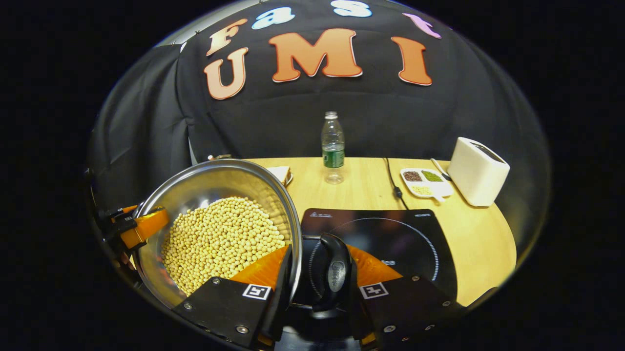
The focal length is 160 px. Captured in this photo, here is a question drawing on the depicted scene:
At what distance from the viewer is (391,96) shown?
47.7 centimetres

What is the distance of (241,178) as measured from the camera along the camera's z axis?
0.210 meters

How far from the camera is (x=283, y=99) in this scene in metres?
0.581

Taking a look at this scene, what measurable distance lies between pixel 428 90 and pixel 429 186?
0.454m

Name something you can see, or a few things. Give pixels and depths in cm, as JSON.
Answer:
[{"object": "steel pot", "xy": [215, 195], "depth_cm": 23.2}, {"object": "black handle", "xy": [334, 275], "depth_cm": 8.9}, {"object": "induction cooktop", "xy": [390, 234], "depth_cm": 23.1}]

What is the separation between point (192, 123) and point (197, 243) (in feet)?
2.621

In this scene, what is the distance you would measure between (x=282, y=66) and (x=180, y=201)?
2.080 ft

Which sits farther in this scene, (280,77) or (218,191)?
(280,77)

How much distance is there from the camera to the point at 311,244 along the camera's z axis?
23.2cm

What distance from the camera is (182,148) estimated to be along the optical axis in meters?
0.604

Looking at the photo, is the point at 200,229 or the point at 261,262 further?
the point at 200,229

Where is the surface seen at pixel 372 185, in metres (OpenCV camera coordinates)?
(0.178, 0.019, 0.446)

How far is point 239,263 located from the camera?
0.499 feet

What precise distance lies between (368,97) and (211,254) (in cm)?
69.8

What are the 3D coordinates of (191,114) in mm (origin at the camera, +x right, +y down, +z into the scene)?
(-660, -397, 574)

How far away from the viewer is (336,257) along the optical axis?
4.21 inches

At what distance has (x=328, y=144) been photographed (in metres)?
0.410

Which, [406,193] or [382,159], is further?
[382,159]
